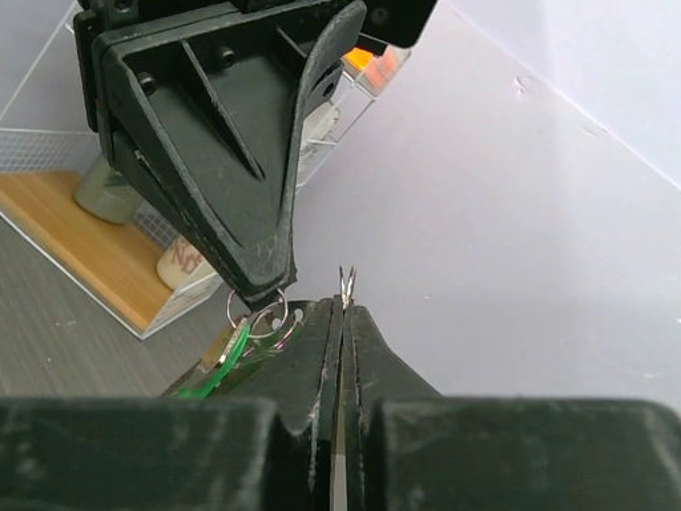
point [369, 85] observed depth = 24.8 inches
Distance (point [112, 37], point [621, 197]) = 28.0 inches
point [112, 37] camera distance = 6.0 inches
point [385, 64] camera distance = 25.1 inches
